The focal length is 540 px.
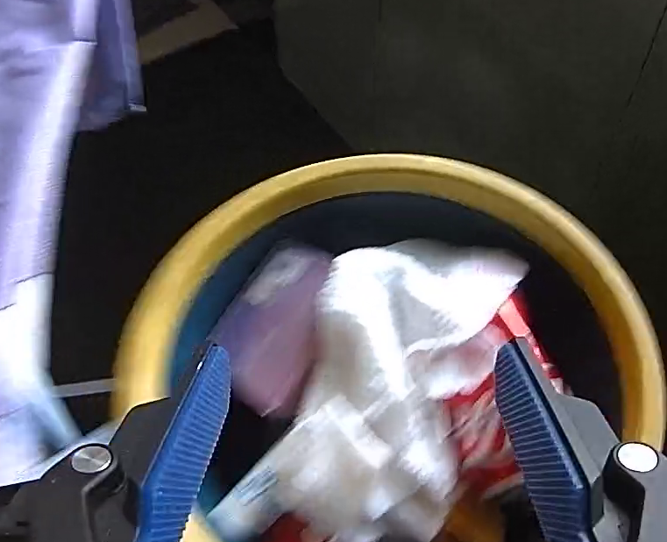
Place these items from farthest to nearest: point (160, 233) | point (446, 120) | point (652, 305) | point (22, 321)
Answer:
point (160, 233)
point (446, 120)
point (652, 305)
point (22, 321)

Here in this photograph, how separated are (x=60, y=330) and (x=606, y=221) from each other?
93.4 centimetres

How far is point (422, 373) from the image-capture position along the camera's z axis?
0.751 ft

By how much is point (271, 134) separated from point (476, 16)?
0.69 meters

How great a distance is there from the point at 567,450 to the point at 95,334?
3.233 feet

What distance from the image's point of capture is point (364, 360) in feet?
0.73

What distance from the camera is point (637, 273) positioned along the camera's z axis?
1.716 ft

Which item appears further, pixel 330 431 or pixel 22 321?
pixel 330 431

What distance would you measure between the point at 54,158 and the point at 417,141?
67.7cm

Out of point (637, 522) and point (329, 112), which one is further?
point (329, 112)

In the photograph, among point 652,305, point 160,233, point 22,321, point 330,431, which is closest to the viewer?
point 22,321

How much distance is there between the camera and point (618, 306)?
0.22 m

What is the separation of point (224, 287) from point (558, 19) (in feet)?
1.33

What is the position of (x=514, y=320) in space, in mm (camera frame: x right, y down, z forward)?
(82, 23, 236)

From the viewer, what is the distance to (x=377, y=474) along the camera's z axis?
20.8 centimetres

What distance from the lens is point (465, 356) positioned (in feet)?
0.75

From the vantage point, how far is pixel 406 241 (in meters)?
0.28

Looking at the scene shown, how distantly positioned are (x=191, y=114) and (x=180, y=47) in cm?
30.9

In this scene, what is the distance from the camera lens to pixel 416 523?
21.9 cm

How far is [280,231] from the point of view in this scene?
0.891ft

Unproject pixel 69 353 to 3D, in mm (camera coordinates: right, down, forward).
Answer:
(-491, 162, 917)

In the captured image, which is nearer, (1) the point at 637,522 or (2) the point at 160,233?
(1) the point at 637,522

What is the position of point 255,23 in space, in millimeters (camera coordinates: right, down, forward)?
(-197, -605, 1222)
